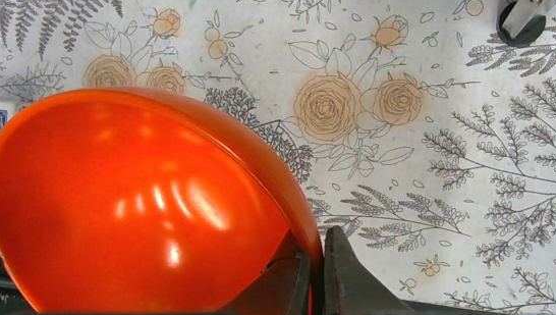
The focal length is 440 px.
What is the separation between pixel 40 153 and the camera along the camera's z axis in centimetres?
14.7

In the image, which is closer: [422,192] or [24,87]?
[422,192]

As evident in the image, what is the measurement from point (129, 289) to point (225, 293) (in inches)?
1.45

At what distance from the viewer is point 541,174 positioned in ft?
0.74

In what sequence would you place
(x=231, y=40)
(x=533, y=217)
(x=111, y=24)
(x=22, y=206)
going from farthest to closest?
(x=111, y=24), (x=231, y=40), (x=533, y=217), (x=22, y=206)

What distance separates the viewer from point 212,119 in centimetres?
11.6

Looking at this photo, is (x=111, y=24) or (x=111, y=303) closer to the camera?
(x=111, y=303)

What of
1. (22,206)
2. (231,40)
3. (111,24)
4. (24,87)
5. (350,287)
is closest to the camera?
(350,287)

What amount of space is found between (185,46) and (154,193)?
0.14 meters

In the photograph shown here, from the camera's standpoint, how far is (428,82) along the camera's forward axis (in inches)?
9.52

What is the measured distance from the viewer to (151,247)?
0.17 meters

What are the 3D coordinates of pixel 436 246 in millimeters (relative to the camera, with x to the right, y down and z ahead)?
(90, 50, 241)

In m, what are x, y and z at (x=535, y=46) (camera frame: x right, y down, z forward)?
(0.137, -0.059, 0.225)

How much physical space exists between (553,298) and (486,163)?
0.08 metres

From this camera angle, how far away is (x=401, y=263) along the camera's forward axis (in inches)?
9.71

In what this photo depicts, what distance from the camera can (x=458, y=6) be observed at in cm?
23.7

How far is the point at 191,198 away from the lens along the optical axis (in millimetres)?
165

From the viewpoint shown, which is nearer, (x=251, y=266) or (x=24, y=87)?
(x=251, y=266)

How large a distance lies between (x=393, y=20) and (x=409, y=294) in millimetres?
156

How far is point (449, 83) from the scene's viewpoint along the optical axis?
0.24 m

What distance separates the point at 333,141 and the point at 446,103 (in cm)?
6.7

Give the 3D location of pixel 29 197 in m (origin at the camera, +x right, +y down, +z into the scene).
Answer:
(-0.083, 0.014, 0.155)

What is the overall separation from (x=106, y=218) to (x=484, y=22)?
0.688 feet
